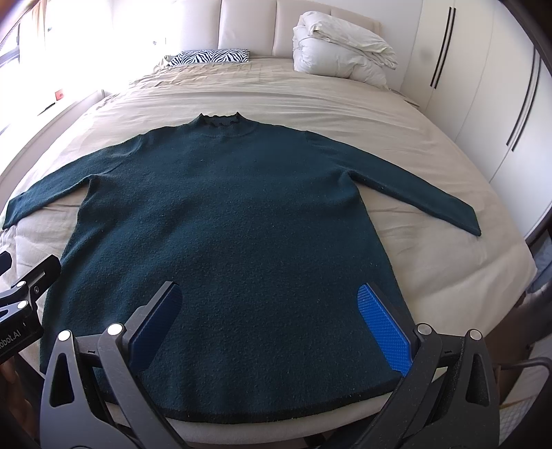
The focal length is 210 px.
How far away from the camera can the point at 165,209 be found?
288mm

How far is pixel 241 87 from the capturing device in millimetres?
714

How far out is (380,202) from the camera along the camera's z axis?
1.144 feet

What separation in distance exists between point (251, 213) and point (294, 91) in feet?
2.183

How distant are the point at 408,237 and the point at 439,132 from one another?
887 millimetres

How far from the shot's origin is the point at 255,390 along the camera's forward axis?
0.155m

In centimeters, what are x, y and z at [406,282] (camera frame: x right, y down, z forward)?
(19.2, 8.5, 25.1)

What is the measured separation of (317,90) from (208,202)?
775mm

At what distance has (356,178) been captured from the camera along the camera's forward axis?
0.373m

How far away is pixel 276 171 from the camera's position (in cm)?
35.8

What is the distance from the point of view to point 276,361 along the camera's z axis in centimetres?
17.7

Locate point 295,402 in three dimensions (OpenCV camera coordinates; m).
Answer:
(0.022, 0.173, 0.149)

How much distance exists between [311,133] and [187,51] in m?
1.621

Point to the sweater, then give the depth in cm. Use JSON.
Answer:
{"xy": [228, 221], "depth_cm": 28.4}

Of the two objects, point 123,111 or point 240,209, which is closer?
point 240,209

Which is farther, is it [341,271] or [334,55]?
[334,55]

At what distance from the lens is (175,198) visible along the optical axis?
30.2 cm

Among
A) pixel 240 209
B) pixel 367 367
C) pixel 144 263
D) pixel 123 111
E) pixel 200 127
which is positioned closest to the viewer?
pixel 367 367
